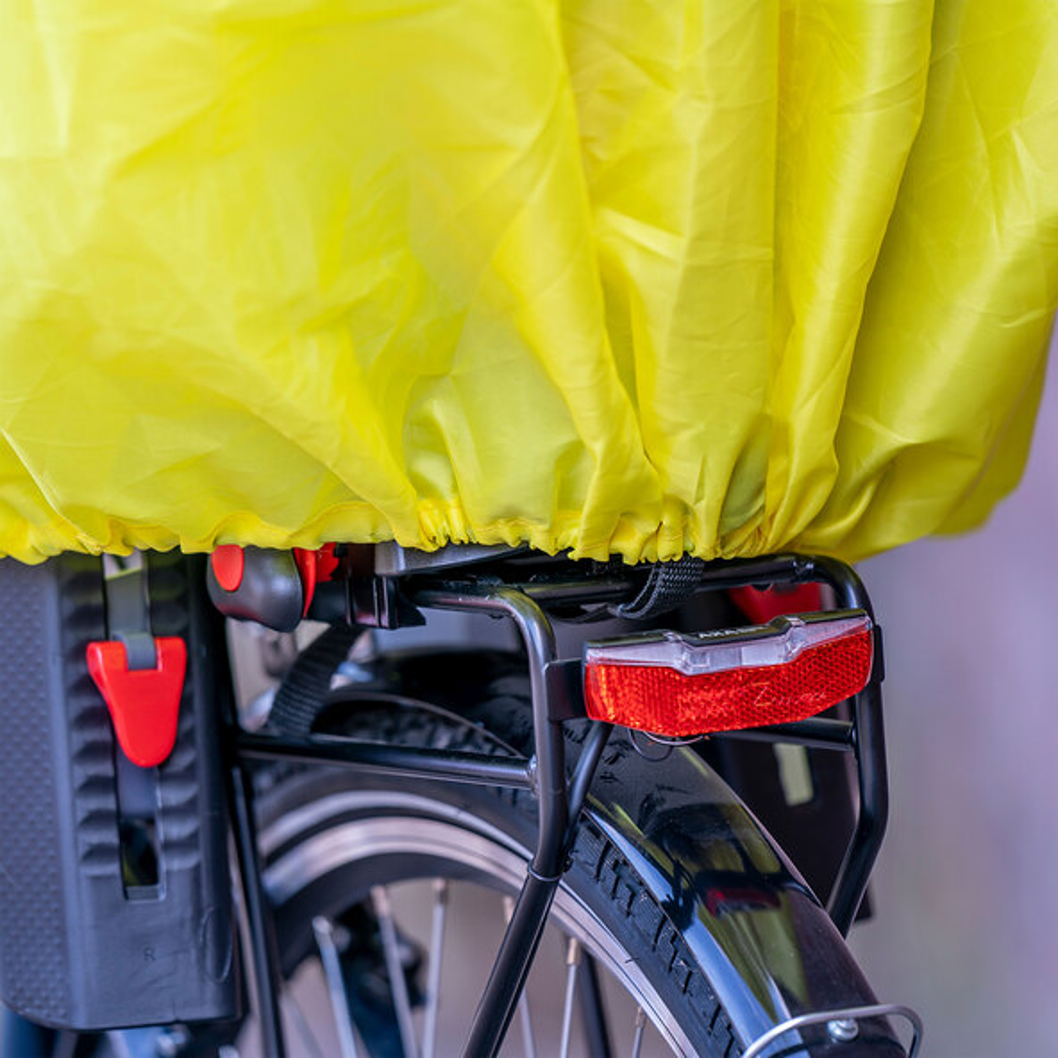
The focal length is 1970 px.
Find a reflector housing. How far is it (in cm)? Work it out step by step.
Position in the image: (728, 674)
Edges: (585, 692), (871, 656)
Span in the image = √((871 − 585)² + (692 − 656)²) = 288 px
Actual span ≈ 9.5 cm
Distance from the camera = focal length × actual span ÷ span in the image = 1970 × 9.5 ÷ 288 = 65.0 cm
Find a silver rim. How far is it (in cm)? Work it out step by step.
Position in the image: (470, 855)
Edges: (285, 815), (696, 1051)
Span in the image = √((696 − 285)² + (1051 − 815)²) = 474 px
Actual span ≈ 20.4 cm
Distance from the camera = focal length × actual span ÷ span in the image = 1970 × 20.4 ÷ 474 = 84.8 cm
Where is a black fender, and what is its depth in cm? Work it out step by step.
Position in the image: (688, 864)
Edges: (442, 649), (903, 1051)
Span in the image = √((903 − 442)² + (1051 − 649)²) = 612 px
Actual span ≈ 21.9 cm
Distance from the camera = focal length × actual span ÷ span in the image = 1970 × 21.9 ÷ 612 = 70.5 cm
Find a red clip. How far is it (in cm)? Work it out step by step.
Position in the image: (142, 697)
Edges: (124, 644), (156, 764)
Span in the image = √((156 − 124)² + (764 − 644)²) = 124 px
Actual span ≈ 4.9 cm
Distance from the camera = focal length × actual span ÷ span in the image = 1970 × 4.9 ÷ 124 = 77.8 cm
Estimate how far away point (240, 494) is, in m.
0.678
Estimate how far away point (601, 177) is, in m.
0.632
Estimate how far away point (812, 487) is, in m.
0.683
